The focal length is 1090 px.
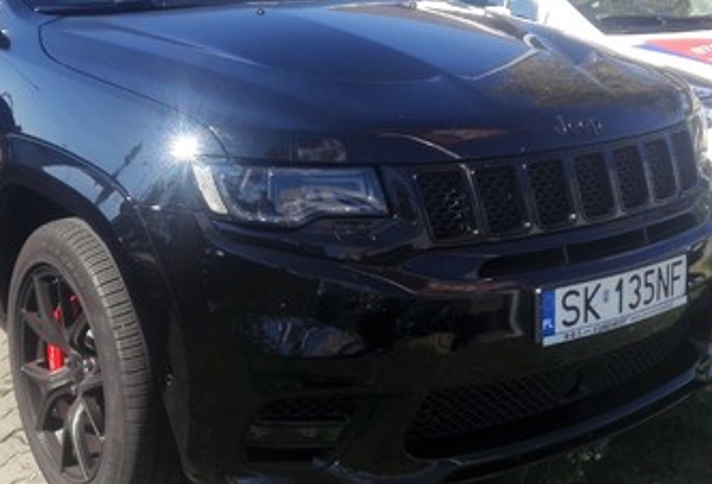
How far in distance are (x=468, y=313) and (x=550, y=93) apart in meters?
0.69

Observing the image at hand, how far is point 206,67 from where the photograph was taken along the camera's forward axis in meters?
2.66

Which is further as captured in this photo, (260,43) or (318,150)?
(260,43)

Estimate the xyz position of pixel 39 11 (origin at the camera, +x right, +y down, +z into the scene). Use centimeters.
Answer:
(-92, -67, 309)

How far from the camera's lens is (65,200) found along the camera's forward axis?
275cm

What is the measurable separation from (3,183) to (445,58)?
1278 millimetres

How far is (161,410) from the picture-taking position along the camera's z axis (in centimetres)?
263

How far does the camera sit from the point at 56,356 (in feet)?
10.0

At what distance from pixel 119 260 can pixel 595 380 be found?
126cm

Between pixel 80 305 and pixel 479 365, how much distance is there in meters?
1.06

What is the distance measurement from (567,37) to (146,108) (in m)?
1.50

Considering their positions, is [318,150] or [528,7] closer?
[318,150]

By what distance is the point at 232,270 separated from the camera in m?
2.39

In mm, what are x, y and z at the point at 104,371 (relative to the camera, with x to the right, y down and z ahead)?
(-625, 321, 2686)

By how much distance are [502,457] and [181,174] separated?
1011mm

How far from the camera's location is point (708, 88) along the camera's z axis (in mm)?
5426

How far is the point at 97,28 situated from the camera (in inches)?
117

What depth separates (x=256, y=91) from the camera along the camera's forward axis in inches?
101

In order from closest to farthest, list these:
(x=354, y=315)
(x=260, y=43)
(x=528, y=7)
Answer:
(x=354, y=315), (x=260, y=43), (x=528, y=7)

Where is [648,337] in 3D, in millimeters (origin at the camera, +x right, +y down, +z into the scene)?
(757, 245, 2893)

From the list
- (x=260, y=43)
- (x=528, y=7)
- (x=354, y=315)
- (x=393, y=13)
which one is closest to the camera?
(x=354, y=315)

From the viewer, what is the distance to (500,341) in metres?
2.50
